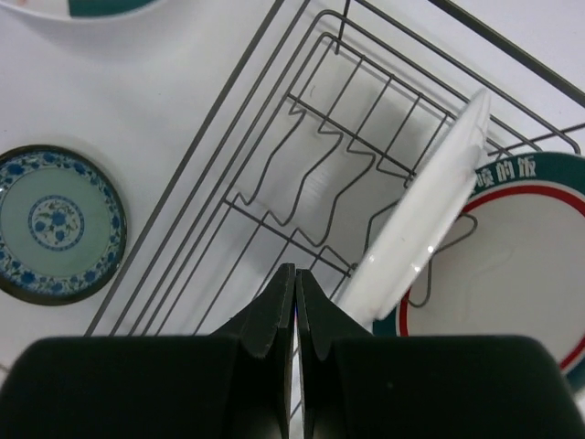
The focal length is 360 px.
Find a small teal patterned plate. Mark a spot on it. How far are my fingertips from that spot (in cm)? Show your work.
Where the fingertips would meet: at (292, 276), depth ≈ 14.9 cm
Small teal patterned plate: at (61, 210), depth ≈ 34.0 cm
Ahead = object depth - fingertip depth = 34.0 - 14.9 = 19.1 cm
Right of the fingertips ≈ -22.4 cm
Down from the fingertips ≈ -3.4 cm
Total distance = sqrt(ahead^2 + right^2 + down^2) = sqrt(19.1^2 + (-22.4)^2 + (-3.4)^2) = 29.6 cm
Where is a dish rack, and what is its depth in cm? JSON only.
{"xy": [305, 155], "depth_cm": 33.9}
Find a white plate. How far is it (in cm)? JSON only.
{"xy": [431, 205], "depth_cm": 17.7}
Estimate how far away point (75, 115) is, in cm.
33.3
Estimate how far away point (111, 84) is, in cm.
33.1
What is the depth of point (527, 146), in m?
0.339
